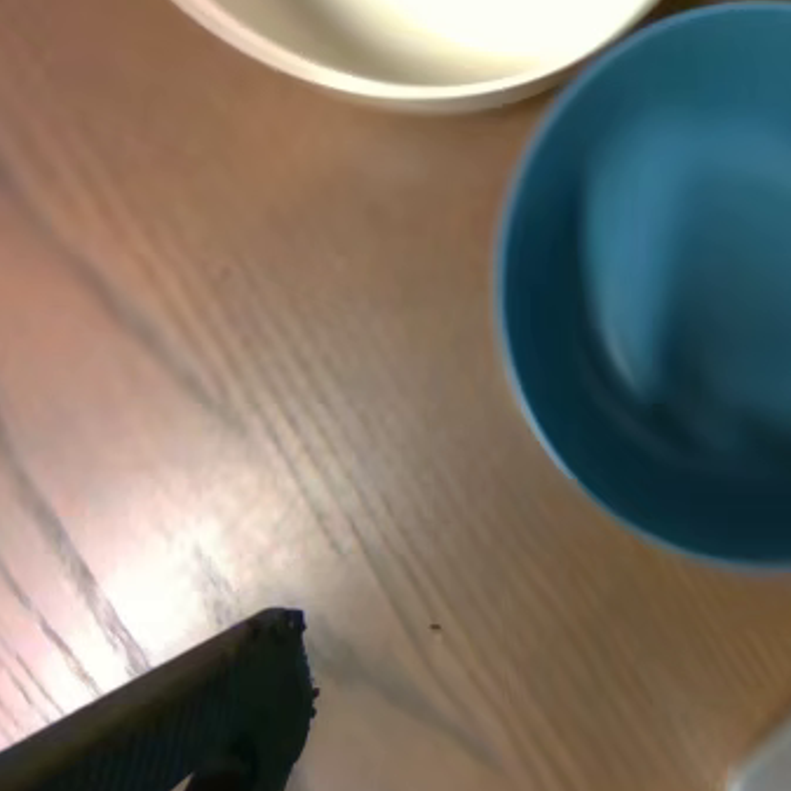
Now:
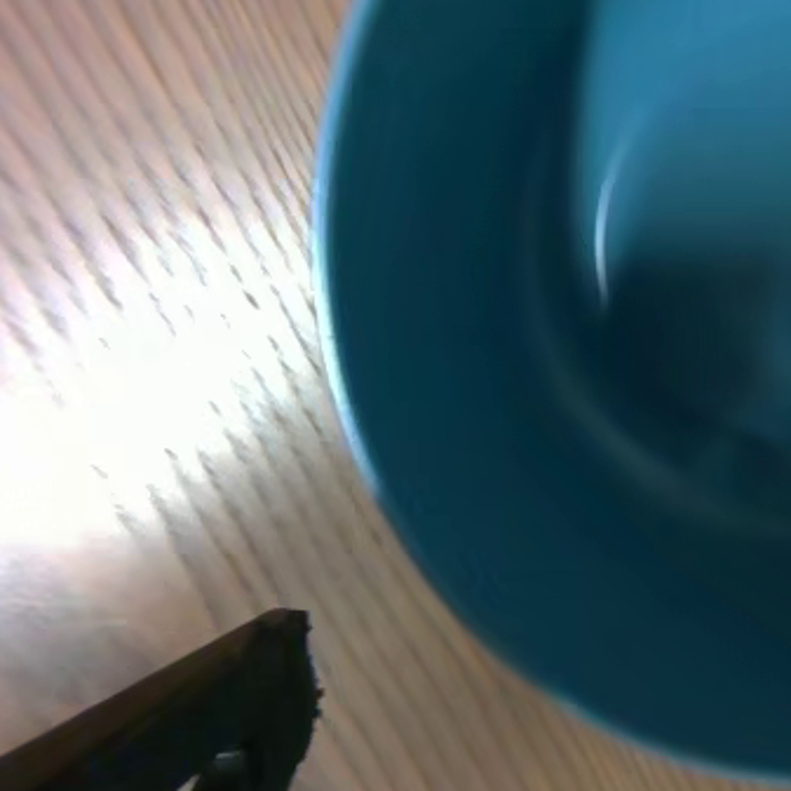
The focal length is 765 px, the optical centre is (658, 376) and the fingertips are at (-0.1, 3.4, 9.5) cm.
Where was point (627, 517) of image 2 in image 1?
[652, 479]
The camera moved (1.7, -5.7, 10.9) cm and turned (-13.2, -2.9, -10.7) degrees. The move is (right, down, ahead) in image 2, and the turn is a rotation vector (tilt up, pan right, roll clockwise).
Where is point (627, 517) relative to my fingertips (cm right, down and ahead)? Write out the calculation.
Same point in image 1: (652, 479)
Lens distortion: small
With the camera's turn undone = (652, 479) rotated by (13.2, 2.9, 10.7) degrees = (688, 304)
Parallax in y = 304 - 517 = -213 px
Pixels from centre = 304 - 376 = -72 px
Depth = (focal length * move down - pixels from centre * move ahead) / parallax = (765 * (-5.7) - (-72) * 10.9) / (-213) = (-4360.5 - (-784.8)) / (-213) = -3575.7 / (-213) = 16.8 cm
Right of the camera = (x - centre x) * depth / focal length = (627 - 658) * 16.8 / 765 = -0.7 cm
Down from the camera = (y - centre y) * depth / focal length = (517 - 376) * 16.8 / 765 = 3.1 cm
From the fingertips = (right, down, depth) - fingertips = (-0.7, 3.1, 16.8) - (-0.1, 3.4, 9.5) = (-0.6, -0.3, 7.3) cm
Would closing now pinch that exact spot? no
